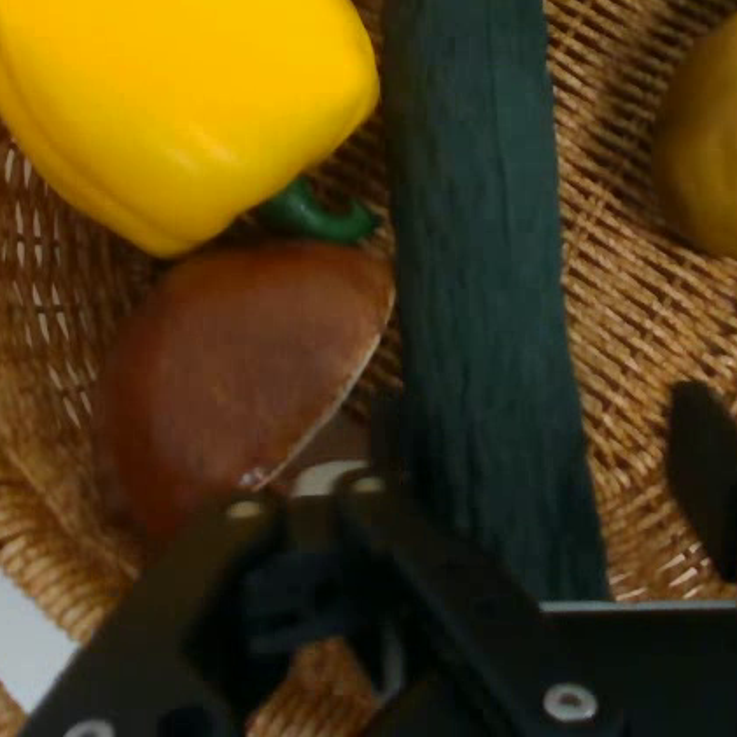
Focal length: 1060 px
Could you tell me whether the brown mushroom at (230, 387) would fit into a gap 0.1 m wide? yep
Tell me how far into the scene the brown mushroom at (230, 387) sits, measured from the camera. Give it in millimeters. 206 mm
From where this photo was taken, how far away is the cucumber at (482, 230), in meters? 0.219 m
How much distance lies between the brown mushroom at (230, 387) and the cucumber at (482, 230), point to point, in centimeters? 6.1 cm
